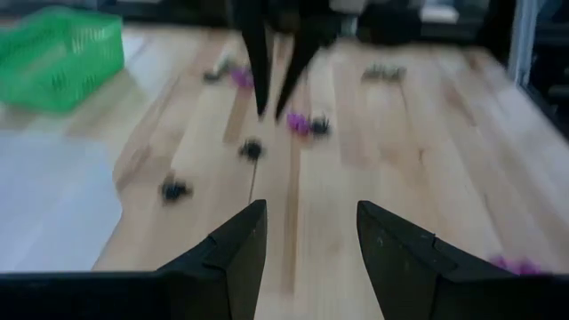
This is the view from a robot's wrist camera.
Question: How far from the tips of my gripper is the black spider located at column 252, row 149?
Answer: 8.2 in.

